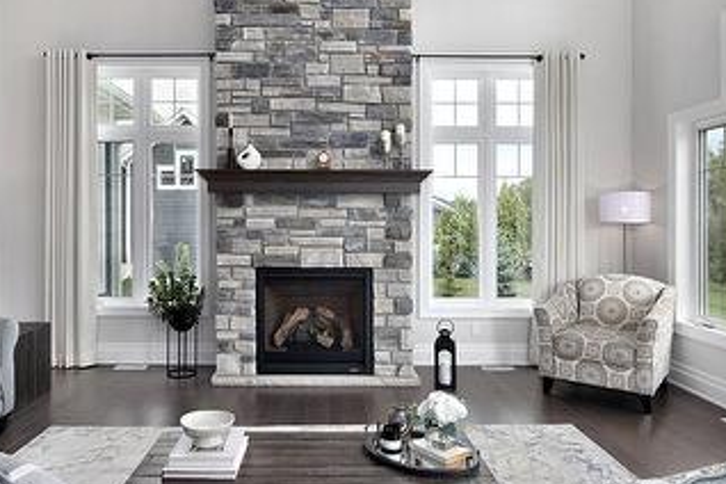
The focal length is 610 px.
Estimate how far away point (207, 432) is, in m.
2.143
